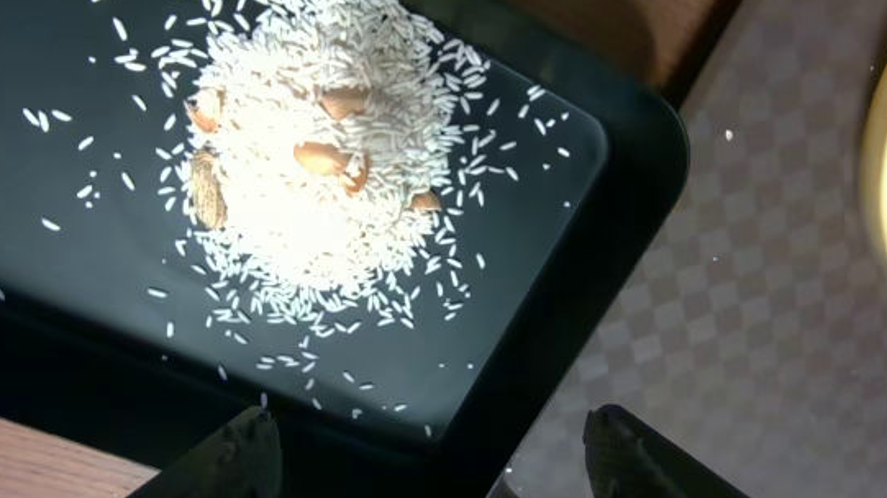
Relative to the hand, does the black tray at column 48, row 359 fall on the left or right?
Left.
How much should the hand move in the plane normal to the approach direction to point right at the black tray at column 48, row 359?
Left 14.0cm and down 5.1cm.
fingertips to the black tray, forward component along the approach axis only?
8.6cm.
